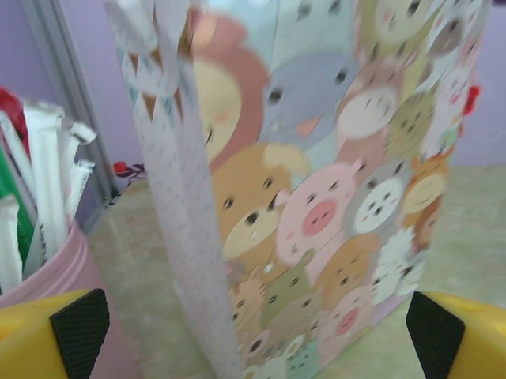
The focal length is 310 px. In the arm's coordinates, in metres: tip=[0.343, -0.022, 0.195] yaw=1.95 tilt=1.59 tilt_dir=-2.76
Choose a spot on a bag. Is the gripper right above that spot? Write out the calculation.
Bag: at (299, 122)
Spot straight below the gripper: below the picture
Error right in the picture ≈ 0.019 m
Error up in the picture ≈ 0.059 m
Picture right, in the arm's axes = (cos(yaw), sin(yaw)) = (cos(1.95), sin(1.95)) = (-0.370, 0.929)
Picture up, in the arm's axes = (-sin(yaw), cos(yaw)) = (-0.929, -0.370)
Move = error right * picture right + error up * picture up = 0.019 * (-0.370, 0.929) + 0.059 * (-0.929, -0.370) = (-0.062, -0.004) m
Target = tip + move = (0.343, -0.022) + (-0.062, -0.004) = (0.281, -0.026) m
Length of the move = sqrt((-0.062)^2 + (-0.004)^2) = 0.062 m
Lined up (within 0.02 m)? 0.062 >= 0.02, so no
